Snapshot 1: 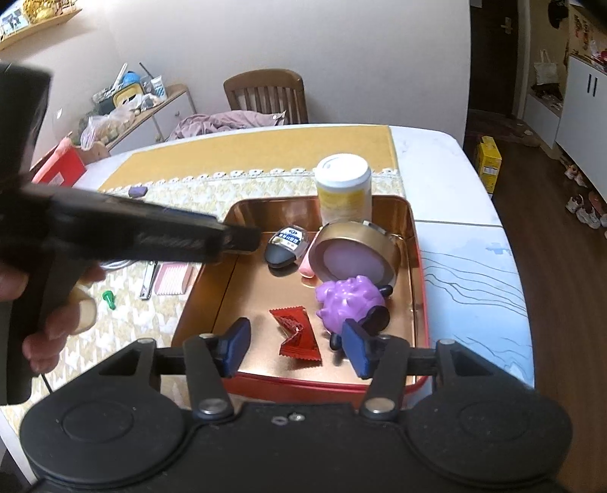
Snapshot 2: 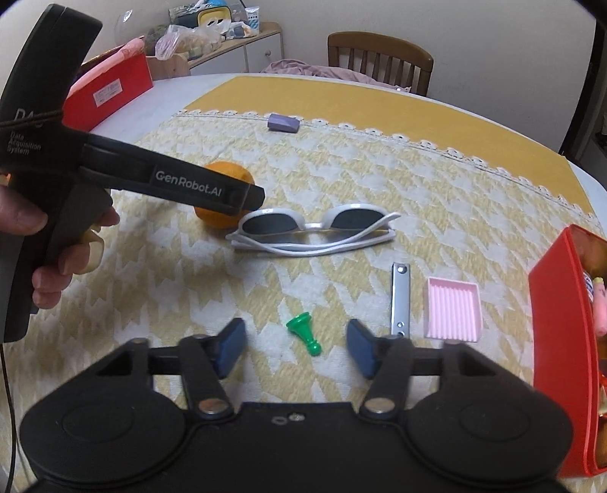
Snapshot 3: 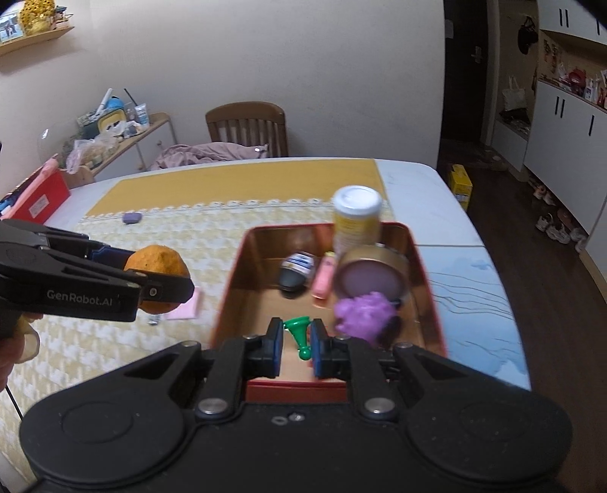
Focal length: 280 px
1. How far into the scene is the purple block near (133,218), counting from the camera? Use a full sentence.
From the viewpoint of this photo, the purple block near (133,218) is 482 mm away.
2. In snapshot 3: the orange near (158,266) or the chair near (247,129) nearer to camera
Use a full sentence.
When the orange near (158,266) and the chair near (247,129) are compared by distance to the camera, the closer is the orange.
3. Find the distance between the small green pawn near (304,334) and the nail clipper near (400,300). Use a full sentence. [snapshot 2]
The actual distance between the small green pawn near (304,334) and the nail clipper near (400,300) is close to 68 mm.
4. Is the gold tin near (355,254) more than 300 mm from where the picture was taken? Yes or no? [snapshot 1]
No
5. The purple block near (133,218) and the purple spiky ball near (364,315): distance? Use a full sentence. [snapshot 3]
The purple spiky ball near (364,315) lies at a distance from the purple block near (133,218) of about 469 mm.
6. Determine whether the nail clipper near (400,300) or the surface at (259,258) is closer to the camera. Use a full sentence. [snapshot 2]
When the nail clipper near (400,300) and the surface at (259,258) are compared by distance to the camera, the closer is the nail clipper near (400,300).
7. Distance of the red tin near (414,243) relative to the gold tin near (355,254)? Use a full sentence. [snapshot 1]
The segment joining the gold tin near (355,254) and the red tin near (414,243) has a length of 54 mm.
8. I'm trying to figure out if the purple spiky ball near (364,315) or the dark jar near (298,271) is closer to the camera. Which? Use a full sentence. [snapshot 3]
Weighing the purple spiky ball near (364,315) against the dark jar near (298,271) for camera distance, the nearer is the purple spiky ball.
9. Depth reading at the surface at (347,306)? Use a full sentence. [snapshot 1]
Along the camera's viewing axis, the surface at (347,306) is 205 mm out.
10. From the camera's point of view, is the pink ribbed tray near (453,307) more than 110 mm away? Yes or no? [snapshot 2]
Yes
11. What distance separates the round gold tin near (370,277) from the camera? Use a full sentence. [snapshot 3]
The range from the camera to the round gold tin near (370,277) is 246 mm.
